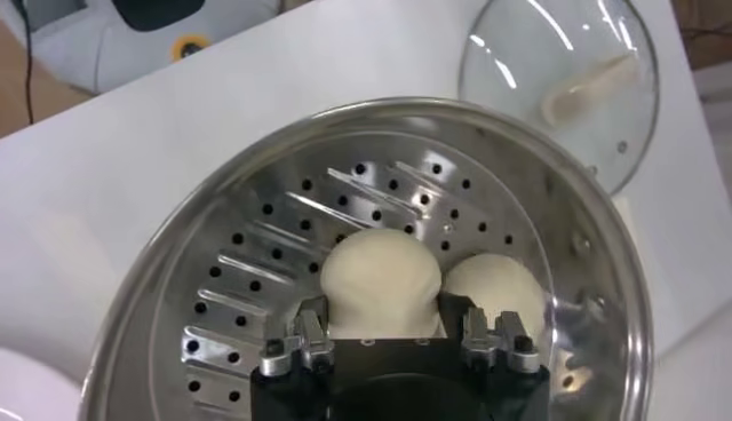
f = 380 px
Comparing how far the point at <436, 177> and the point at <402, 316> are from the camera, the nearer is the point at <402, 316>.
The camera sees the baozi @ <381, 280> at a depth of 22.4 centimetres.
The photo places the point at <301, 50> at a depth of 37.3 centimetres.
The point at <321, 65> is more remote from the camera than the point at <492, 158> by 12.1 centimetres.
